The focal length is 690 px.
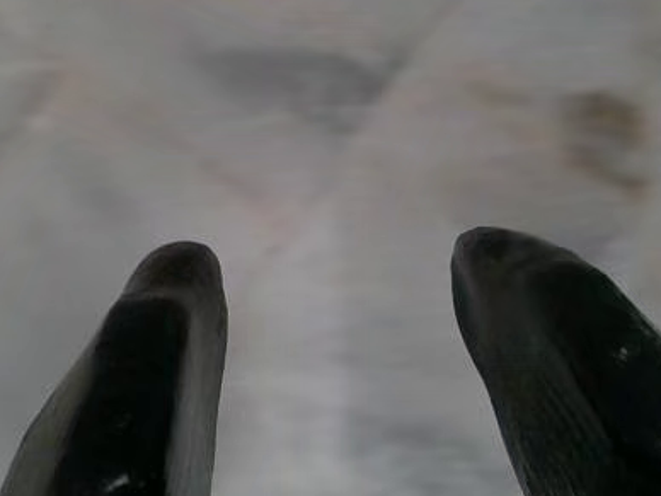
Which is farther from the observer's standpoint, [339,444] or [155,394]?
[339,444]

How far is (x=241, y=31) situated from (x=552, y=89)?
34.4 cm

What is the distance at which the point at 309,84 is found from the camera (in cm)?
71.0

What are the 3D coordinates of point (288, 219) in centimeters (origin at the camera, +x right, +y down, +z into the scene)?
(-4.1, -2.9, 66.8)

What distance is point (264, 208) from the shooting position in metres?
0.666

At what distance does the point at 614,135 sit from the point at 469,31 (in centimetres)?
19.3

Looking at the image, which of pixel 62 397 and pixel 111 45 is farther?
pixel 111 45

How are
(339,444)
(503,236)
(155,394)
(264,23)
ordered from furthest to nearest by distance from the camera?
(264,23), (339,444), (503,236), (155,394)

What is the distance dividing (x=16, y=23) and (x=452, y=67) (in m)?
0.469

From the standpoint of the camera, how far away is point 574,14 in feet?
2.518

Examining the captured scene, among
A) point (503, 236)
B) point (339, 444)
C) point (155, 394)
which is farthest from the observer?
point (339, 444)

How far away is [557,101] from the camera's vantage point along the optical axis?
0.757 meters

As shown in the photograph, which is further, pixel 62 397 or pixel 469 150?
pixel 469 150

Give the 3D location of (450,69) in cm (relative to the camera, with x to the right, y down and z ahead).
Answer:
(13.0, -19.3, 74.0)

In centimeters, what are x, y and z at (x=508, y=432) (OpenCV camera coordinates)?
(2.2, 2.3, 9.0)

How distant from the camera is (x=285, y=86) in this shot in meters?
0.706

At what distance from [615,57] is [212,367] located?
796 millimetres

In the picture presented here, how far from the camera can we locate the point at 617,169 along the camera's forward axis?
762 mm

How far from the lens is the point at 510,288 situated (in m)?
0.082

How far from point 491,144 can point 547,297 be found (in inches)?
27.18

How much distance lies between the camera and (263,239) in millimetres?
657

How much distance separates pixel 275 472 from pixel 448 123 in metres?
0.388

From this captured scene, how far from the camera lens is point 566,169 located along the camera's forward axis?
75.2cm
